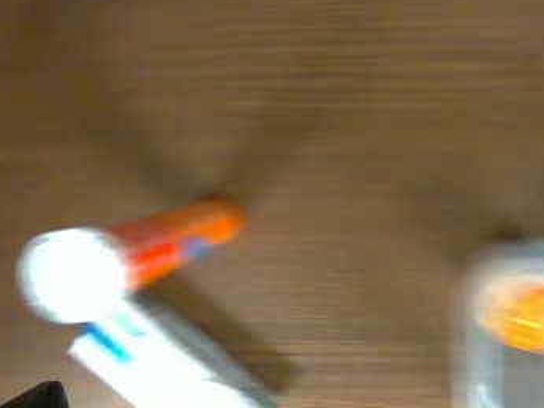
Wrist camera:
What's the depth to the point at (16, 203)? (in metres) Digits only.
0.356
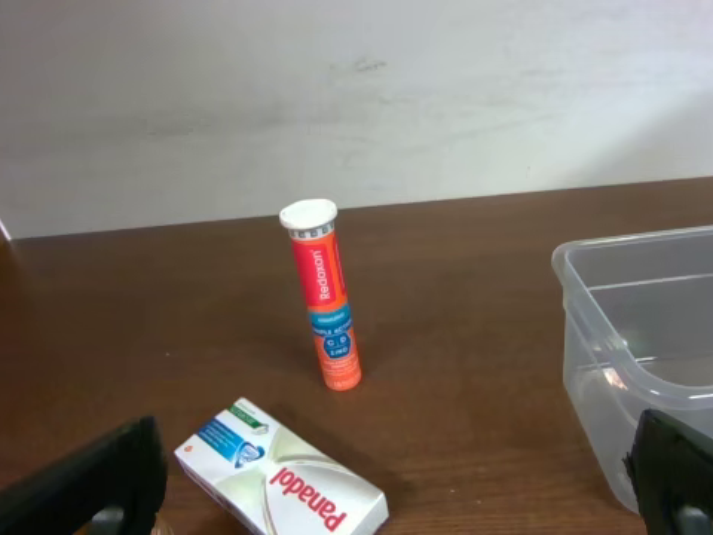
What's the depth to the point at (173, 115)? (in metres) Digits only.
0.596
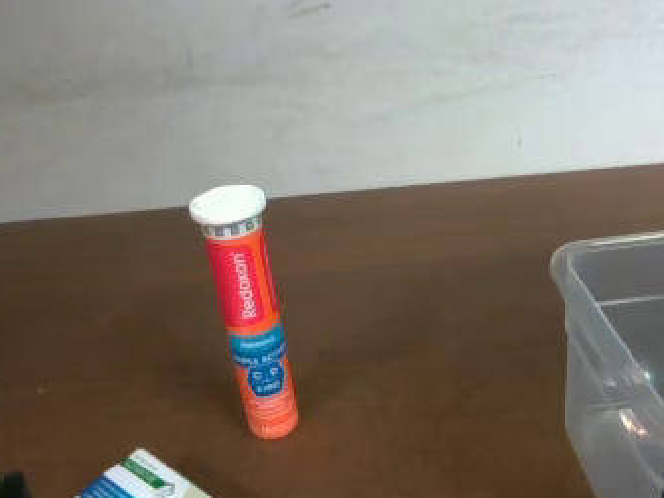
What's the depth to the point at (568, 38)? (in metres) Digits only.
0.556
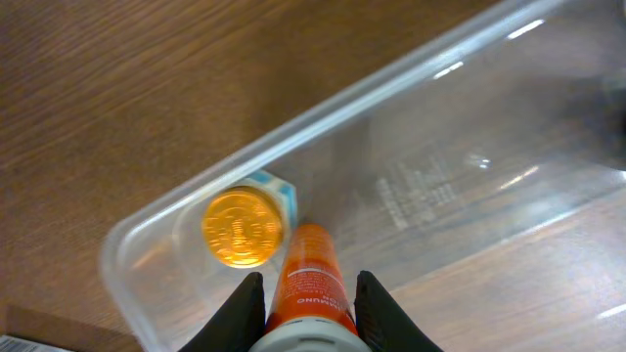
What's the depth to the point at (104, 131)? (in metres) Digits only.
0.206
